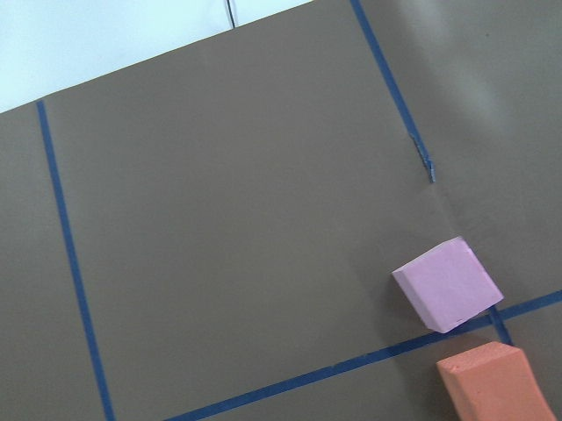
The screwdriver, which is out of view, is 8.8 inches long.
Prompt: Of the orange block at x=492, y=386 and pixel x=116, y=73, which is a longer way from the camera?
Response: Pixel x=116, y=73.

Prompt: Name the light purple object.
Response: It is a block.

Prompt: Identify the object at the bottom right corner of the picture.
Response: It is an orange block.

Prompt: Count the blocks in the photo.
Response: Two blocks

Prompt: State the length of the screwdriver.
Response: The screwdriver is 8.8 inches long.

Prompt: The orange block at x=492, y=386 from pixel x=512, y=189, distance? [cm]
Response: 19.2 cm.

